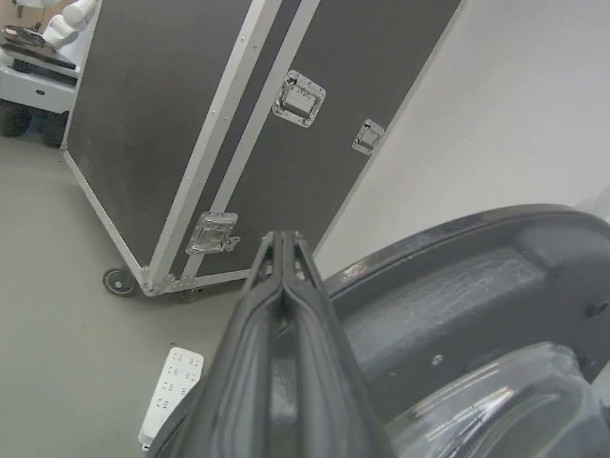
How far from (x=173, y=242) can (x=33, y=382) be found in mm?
404

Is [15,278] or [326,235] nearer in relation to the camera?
[15,278]

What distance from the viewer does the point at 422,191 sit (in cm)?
111.1

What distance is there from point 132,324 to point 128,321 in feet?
0.052

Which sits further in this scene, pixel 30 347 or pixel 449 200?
pixel 449 200

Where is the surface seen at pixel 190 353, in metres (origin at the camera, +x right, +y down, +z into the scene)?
(-0.309, 0.340, 0.829)

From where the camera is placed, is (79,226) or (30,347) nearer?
(30,347)

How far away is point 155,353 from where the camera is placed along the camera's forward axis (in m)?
0.806

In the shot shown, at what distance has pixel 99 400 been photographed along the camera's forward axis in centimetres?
63.8

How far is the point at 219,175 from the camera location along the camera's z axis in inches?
28.63

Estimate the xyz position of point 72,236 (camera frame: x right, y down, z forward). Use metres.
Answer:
(-0.798, 0.027, 1.007)

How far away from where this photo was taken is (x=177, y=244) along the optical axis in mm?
756

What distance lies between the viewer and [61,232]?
995 mm

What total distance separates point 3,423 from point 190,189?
0.568 m

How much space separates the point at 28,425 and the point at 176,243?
17.56 inches

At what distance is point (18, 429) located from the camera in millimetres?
521

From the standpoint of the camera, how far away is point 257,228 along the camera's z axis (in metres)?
0.918
